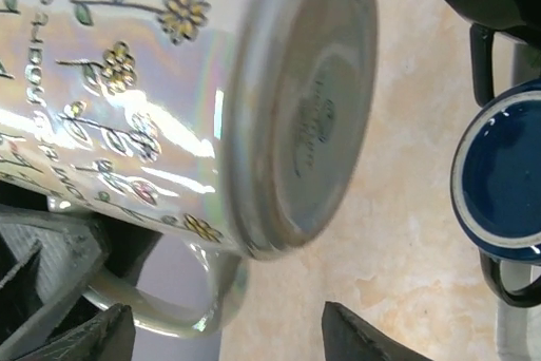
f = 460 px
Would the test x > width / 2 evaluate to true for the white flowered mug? No
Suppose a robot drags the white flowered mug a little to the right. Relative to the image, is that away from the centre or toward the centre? Toward the centre
